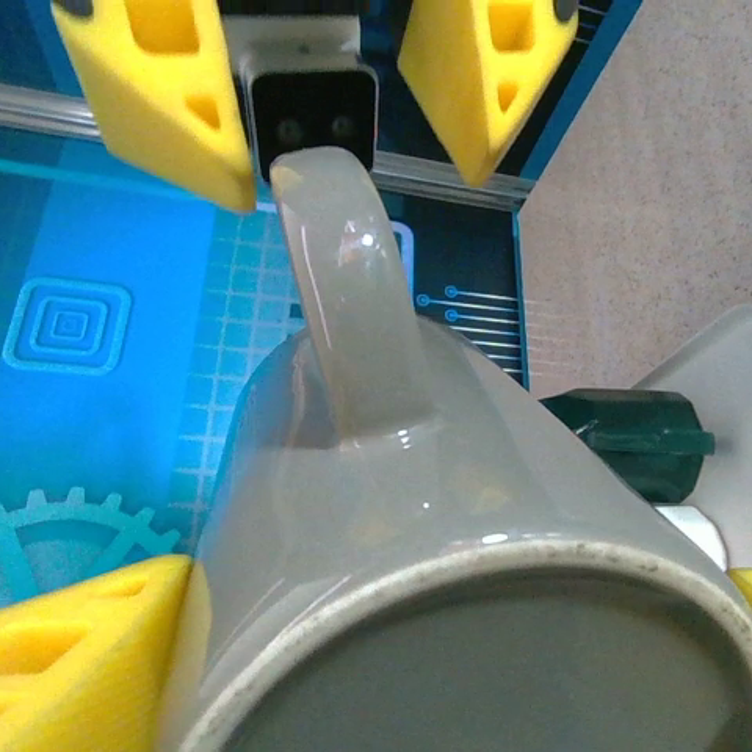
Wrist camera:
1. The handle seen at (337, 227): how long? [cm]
4.1
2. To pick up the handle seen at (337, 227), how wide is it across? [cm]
1.3
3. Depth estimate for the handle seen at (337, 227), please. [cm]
7.7
